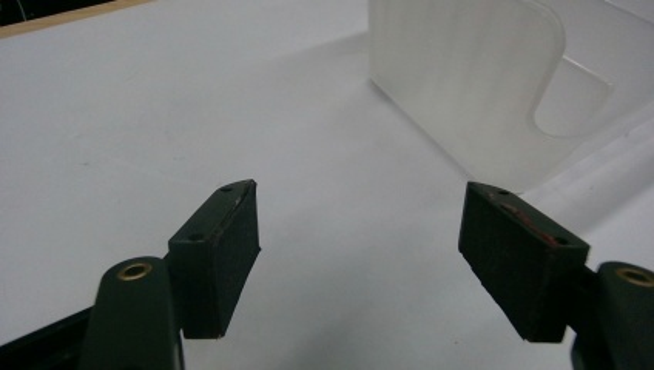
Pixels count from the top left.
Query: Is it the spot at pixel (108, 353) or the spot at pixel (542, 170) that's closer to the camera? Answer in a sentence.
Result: Of the spot at pixel (108, 353) and the spot at pixel (542, 170), the lower depth value goes to the spot at pixel (108, 353).
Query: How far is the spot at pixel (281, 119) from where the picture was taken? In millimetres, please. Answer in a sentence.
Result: Relative to the camera, the spot at pixel (281, 119) sits at a depth of 213 mm.
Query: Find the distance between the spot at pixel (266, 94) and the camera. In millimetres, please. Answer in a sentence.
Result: Measured from the camera, the spot at pixel (266, 94) is 227 mm away.
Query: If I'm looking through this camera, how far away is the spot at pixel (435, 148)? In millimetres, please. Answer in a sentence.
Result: The spot at pixel (435, 148) lies at roughly 196 mm from the camera.
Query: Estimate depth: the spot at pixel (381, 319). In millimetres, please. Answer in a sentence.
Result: The depth of the spot at pixel (381, 319) is 141 mm.
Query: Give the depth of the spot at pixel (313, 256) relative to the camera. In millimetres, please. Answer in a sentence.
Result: The depth of the spot at pixel (313, 256) is 158 mm.
